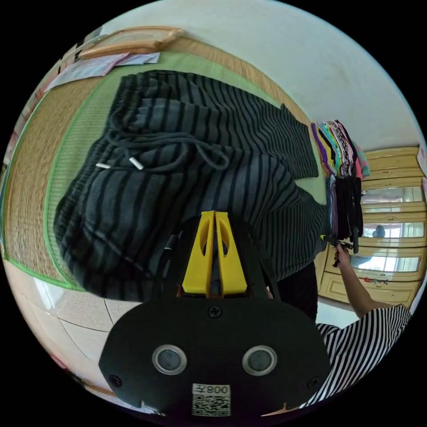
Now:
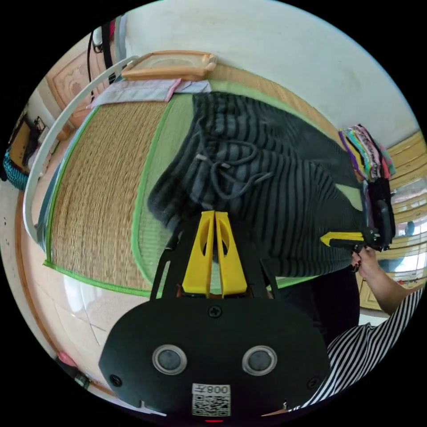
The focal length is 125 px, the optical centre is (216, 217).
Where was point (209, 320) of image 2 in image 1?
on the gripper
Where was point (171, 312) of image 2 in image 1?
on the gripper
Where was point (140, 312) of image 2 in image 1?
on the gripper
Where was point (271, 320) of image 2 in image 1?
on the gripper
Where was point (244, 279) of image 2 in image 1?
on the gripper
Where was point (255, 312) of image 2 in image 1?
on the gripper
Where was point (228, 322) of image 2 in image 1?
on the gripper
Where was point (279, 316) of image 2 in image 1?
on the gripper
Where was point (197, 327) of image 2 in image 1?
on the gripper
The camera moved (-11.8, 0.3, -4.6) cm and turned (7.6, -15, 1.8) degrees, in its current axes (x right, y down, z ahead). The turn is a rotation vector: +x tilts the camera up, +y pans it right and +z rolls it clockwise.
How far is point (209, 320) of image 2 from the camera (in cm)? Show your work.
Same point in image 1: it moves with the camera, so can't triangulate
Depth by eye: about 4.3 cm
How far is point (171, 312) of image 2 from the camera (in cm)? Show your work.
Same point in image 1: it moves with the camera, so can't triangulate
Depth by eye: about 4.6 cm
